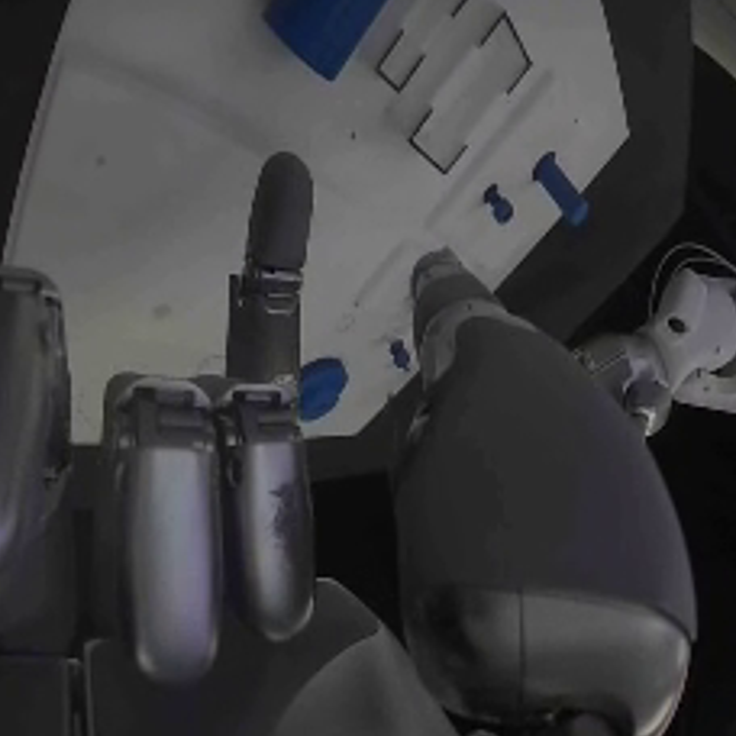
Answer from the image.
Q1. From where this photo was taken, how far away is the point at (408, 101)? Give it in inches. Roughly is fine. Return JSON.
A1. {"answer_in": 7}

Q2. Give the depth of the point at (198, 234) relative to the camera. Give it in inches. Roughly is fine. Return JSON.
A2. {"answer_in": 7}

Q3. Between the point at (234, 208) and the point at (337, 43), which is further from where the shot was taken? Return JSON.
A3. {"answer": "point at (234, 208)"}

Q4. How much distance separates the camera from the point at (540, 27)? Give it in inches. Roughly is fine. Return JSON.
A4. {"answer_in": 8}

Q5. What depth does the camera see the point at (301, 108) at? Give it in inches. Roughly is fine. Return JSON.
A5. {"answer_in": 7}

